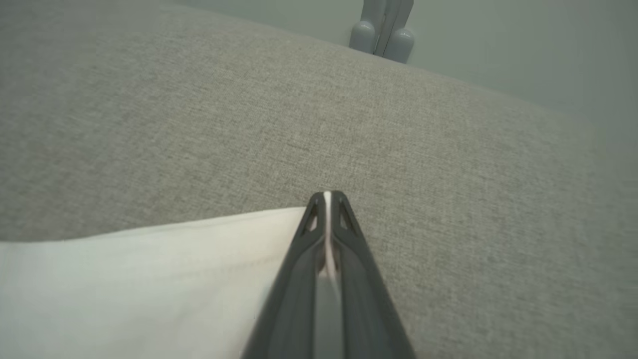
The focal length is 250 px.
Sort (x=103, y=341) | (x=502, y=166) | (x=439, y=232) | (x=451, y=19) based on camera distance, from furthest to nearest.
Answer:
(x=451, y=19), (x=502, y=166), (x=439, y=232), (x=103, y=341)

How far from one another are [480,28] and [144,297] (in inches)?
19.47

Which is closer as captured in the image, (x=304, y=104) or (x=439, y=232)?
(x=439, y=232)

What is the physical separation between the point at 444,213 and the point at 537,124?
0.11m

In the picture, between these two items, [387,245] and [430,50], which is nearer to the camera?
[387,245]

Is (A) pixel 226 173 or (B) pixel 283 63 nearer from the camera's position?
(A) pixel 226 173

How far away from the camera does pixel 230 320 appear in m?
0.08

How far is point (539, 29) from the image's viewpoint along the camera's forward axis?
0.34 m

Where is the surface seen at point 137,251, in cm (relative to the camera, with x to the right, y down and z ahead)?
(-6.5, 2.7, 8.6)

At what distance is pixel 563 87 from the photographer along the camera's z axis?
0.39m

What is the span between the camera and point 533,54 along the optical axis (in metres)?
0.37

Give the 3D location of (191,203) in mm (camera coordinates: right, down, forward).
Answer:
(-51, 11, 98)

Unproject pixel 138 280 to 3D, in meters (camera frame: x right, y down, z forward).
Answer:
(-0.061, 0.035, 0.081)

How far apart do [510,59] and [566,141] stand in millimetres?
328

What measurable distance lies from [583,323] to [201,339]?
0.14 m

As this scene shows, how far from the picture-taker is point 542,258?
104 millimetres

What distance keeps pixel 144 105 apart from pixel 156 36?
68 millimetres

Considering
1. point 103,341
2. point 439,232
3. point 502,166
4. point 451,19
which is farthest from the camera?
point 451,19

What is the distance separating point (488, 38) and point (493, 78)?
7.4 centimetres

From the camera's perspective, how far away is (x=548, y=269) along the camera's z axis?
0.333ft

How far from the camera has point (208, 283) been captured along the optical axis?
8.3 centimetres

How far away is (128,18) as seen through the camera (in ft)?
0.54

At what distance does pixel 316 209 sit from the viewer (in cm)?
9.3
